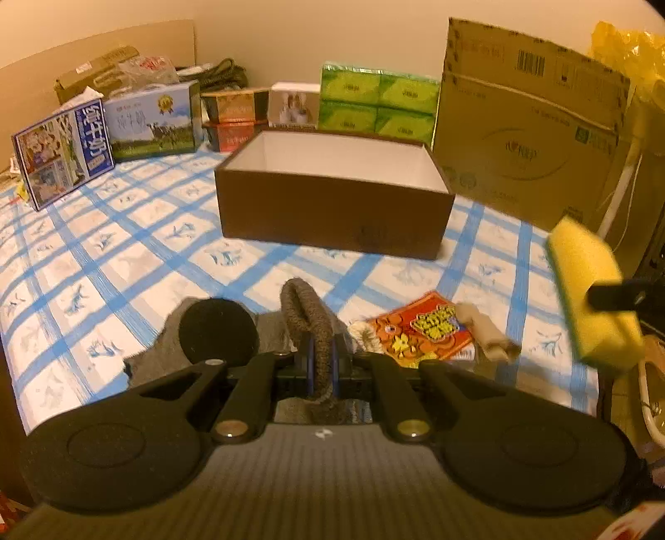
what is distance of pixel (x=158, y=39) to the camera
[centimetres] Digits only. 120.8
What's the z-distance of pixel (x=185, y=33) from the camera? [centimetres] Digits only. 132.8
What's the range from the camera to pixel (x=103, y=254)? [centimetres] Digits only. 43.3
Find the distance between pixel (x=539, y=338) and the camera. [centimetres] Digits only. 34.3
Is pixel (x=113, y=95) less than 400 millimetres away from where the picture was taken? No
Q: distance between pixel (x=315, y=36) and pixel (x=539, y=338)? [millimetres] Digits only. 1383
